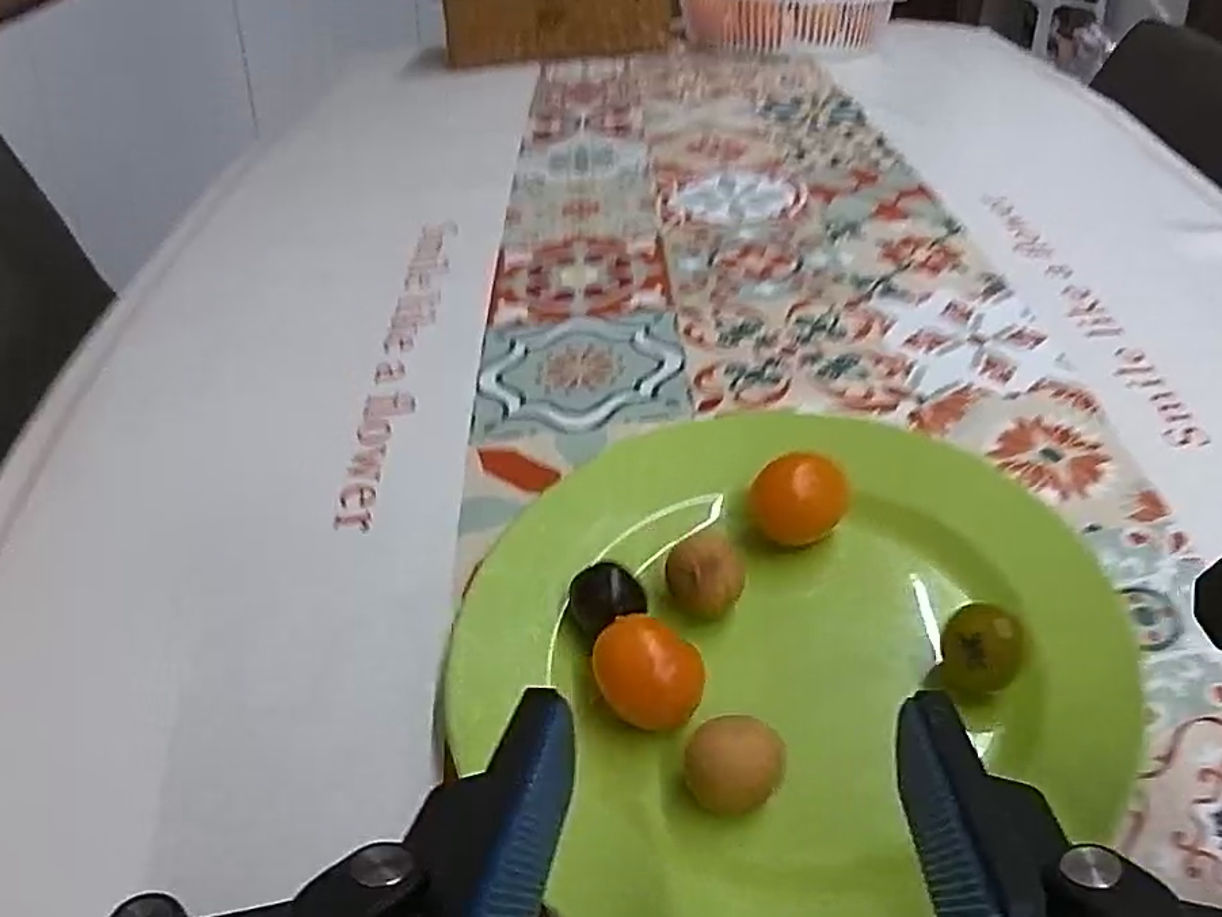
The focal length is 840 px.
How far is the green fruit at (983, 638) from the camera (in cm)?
26.5
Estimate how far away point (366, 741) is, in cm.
24.3
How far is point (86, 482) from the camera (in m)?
0.329
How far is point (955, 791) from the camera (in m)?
0.095
